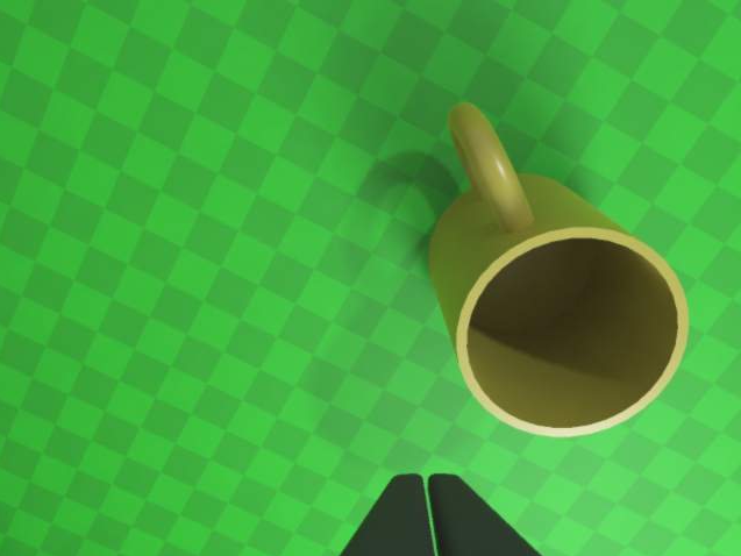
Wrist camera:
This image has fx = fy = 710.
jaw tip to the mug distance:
0.182 m.
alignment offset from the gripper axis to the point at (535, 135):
Right by 0.055 m, up by 0.031 m.
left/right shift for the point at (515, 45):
Right by 0.045 m.
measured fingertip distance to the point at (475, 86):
0.180 m.
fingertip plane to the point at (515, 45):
0.171 m.
